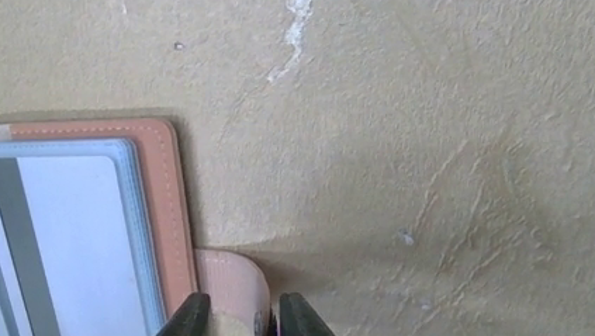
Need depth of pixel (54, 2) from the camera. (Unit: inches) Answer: 7.0 in
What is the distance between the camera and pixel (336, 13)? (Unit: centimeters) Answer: 15.2 cm
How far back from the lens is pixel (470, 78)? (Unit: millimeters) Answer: 145 mm
